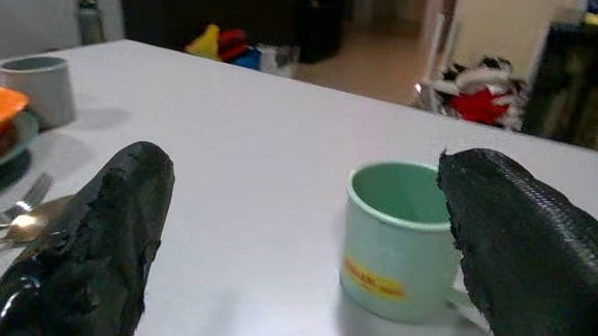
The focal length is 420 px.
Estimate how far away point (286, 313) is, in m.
0.271
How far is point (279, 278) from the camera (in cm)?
29.8
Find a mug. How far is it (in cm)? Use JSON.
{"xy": [403, 241], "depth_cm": 23.3}
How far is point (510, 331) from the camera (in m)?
0.076
